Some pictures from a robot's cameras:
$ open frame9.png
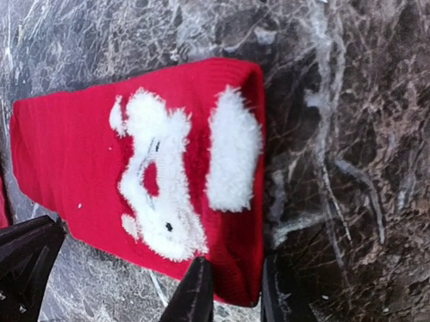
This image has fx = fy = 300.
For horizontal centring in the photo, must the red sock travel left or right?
right
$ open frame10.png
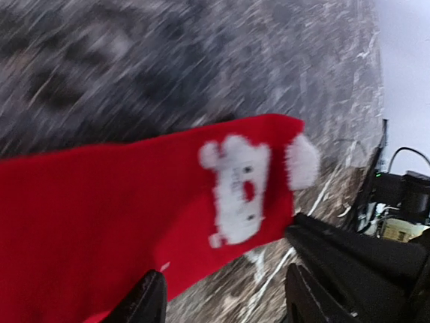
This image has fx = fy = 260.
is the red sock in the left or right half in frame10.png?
left
